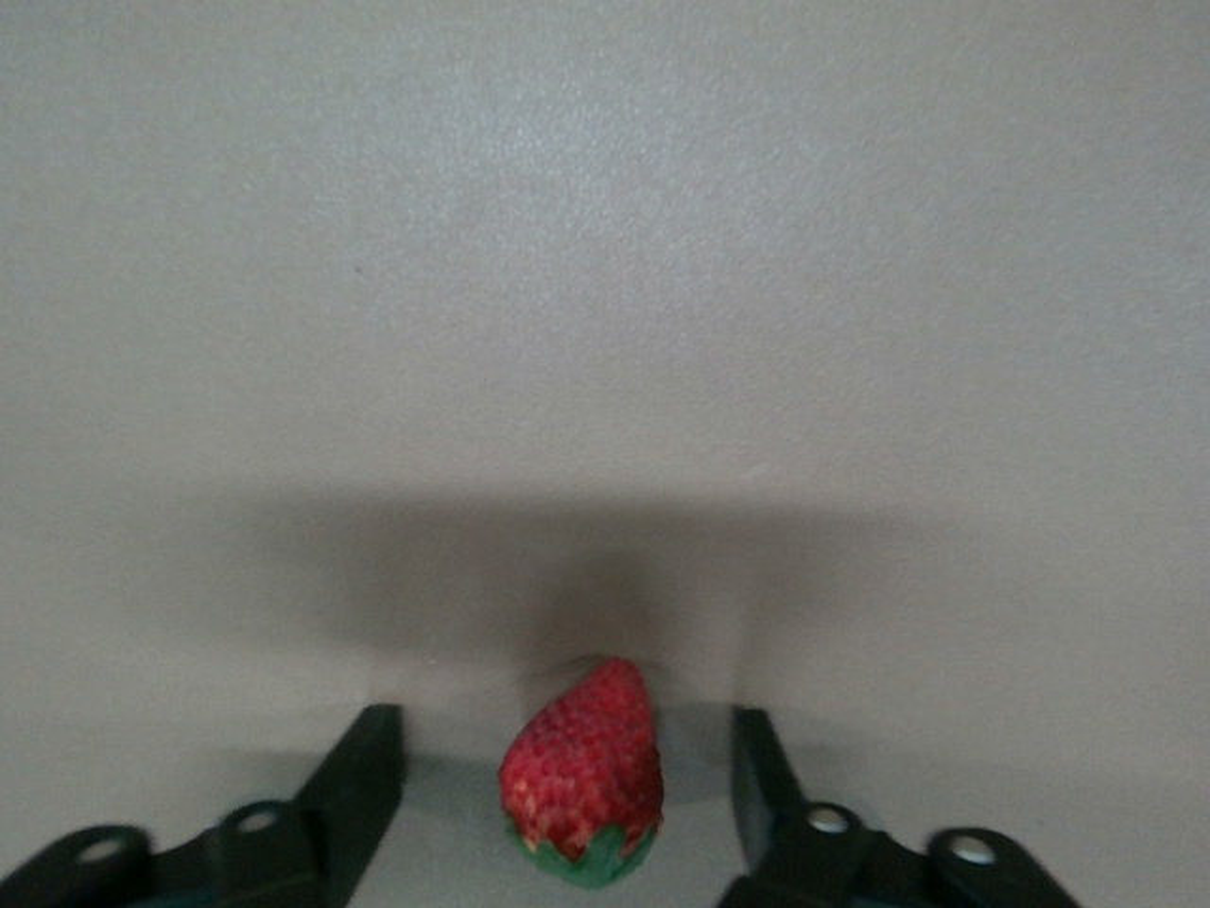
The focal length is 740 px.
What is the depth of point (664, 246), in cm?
13.8
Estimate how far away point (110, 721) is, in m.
0.15
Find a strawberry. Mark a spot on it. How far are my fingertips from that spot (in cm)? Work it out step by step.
Where the fingertips would meet: at (564, 739), depth ≈ 16.4 cm
Strawberry: at (581, 784), depth ≈ 12.5 cm
Forward = object depth − fingertip depth = 12.5 − 16.4 = -3.9 cm
Right of the fingertips ≈ 0.5 cm
Down from the fingertips ≈ -0.7 cm
Total distance = √(forward² + right² + down²) = √((-3.9)² + 0.5² + (-0.7)²) = 4.0 cm
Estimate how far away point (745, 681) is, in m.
0.15
